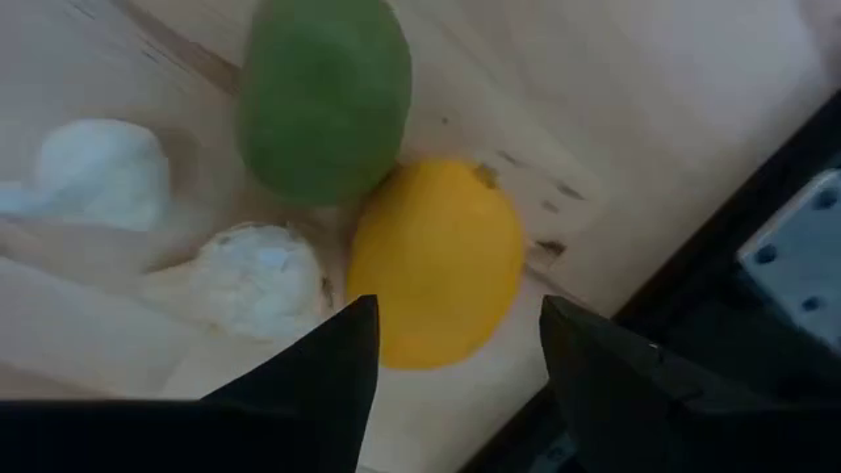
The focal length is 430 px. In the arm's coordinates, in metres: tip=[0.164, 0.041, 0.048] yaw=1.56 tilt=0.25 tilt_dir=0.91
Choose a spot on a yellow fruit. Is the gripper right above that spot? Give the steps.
Yellow fruit: at (436, 263)
Spot straight below the gripper: (451, 279)
Gap right in the picture: about -0.004 m
Gap up in the picture: about 0.005 m
Picture right, in the arm's axes = (cos(yaw), sin(yaw)) = (cos(1.56), sin(1.56)) = (0.011, 1.000)
Picture up, in the arm's axes = (-sin(yaw), cos(yaw)) = (-1.000, 0.011)
Move = gap right * picture right + gap up * picture up = -0.004 * (0.011, 1.000) + 0.005 * (-1.000, 0.011) = (-0.005, -0.004) m
Target = tip + move = (0.164, 0.041) + (-0.005, -0.004) = (0.159, 0.037) m
Distance to move = sqrt((-0.005)^2 + (-0.004)^2) = 0.006 m
Lined up (within 0.02 m)? 0.006 < 0.02, so yes
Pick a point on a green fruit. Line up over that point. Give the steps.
Green fruit: at (323, 96)
Spot straight below the gripper: (451, 279)
Gap right in the picture: about -0.031 m
Gap up in the picture: about 0.050 m
Picture right, in the arm's axes = (cos(yaw), sin(yaw)) = (cos(1.56), sin(1.56)) = (0.011, 1.000)
Picture up, in the arm's axes = (-sin(yaw), cos(yaw)) = (-1.000, 0.011)
Move = gap right * picture right + gap up * picture up = -0.031 * (0.011, 1.000) + 0.050 * (-1.000, 0.011) = (-0.050, -0.030) m
Target = tip + move = (0.164, 0.041) + (-0.050, -0.030) = (0.114, 0.011) m
Distance to move = sqrt((-0.050)^2 + (-0.030)^2) = 0.058 m
Lined up already (within 0.02 m)? 0.058 >= 0.02, so no
